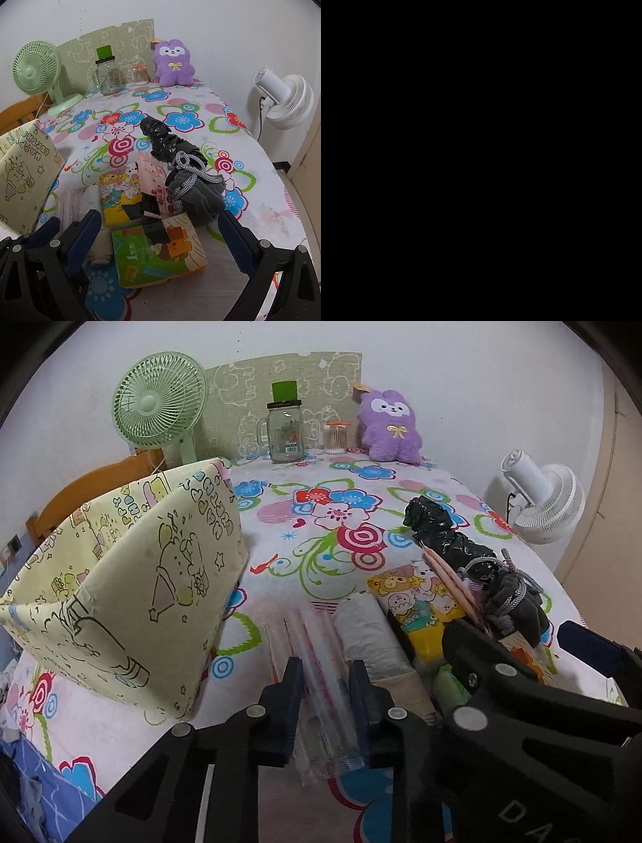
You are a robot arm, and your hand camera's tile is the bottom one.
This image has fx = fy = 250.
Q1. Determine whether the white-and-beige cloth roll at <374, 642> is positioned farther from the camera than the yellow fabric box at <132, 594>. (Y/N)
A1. Y.

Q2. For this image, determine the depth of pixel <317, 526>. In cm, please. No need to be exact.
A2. 25 cm.

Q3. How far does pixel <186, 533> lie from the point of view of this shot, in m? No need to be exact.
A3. Depth: 0.11 m.

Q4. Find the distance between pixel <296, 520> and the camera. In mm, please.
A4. The depth is 266 mm.

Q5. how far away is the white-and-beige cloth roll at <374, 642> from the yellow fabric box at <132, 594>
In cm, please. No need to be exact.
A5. Approximately 12 cm.

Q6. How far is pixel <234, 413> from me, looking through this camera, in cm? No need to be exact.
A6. 46 cm.

